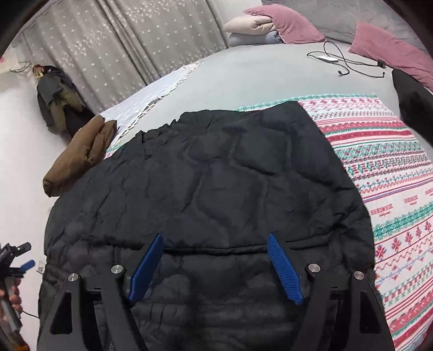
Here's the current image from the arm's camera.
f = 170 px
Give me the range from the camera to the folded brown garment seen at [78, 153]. Looks like 0.359 m.
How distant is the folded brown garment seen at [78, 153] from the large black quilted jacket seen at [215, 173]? It's about 0.426 m.
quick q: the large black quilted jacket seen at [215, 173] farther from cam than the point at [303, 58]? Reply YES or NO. NO
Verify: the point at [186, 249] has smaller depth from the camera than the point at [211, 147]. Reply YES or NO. YES
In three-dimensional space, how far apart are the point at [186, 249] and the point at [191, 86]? It comes to 0.602 m.
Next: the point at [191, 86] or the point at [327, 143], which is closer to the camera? The point at [327, 143] is closer.
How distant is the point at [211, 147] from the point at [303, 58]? Roughly 0.668 m.
